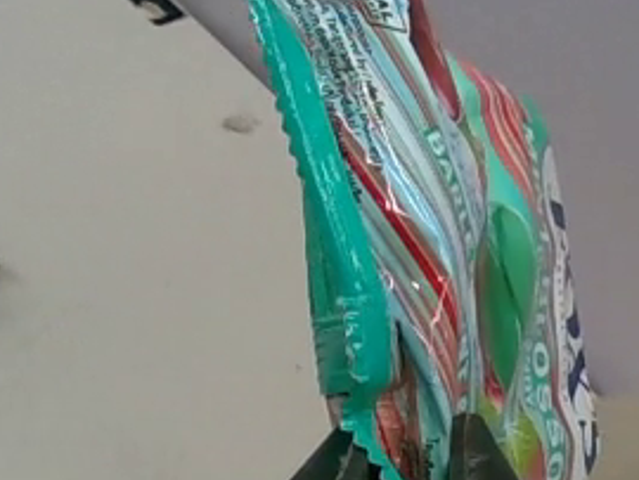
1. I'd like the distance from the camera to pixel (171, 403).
0.68 metres
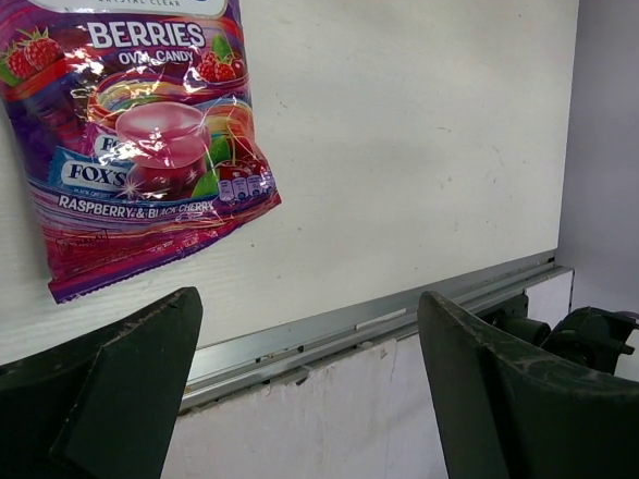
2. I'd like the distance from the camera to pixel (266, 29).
0.28 metres
